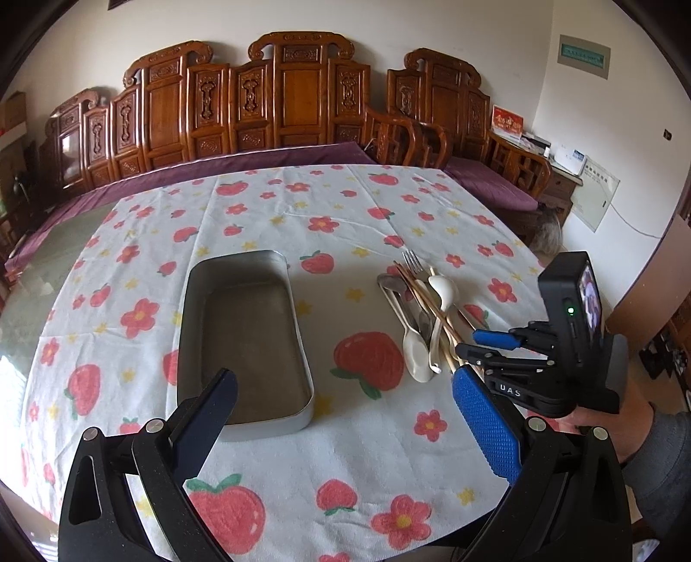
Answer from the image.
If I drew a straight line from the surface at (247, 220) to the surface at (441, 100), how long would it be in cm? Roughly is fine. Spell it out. One hundred thirty-nine centimetres.
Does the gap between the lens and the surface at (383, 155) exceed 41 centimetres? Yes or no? Yes.
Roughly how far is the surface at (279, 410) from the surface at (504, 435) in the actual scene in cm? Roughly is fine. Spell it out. Twenty-two centimetres.
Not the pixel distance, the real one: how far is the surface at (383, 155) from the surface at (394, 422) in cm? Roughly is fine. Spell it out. One hundred six centimetres.
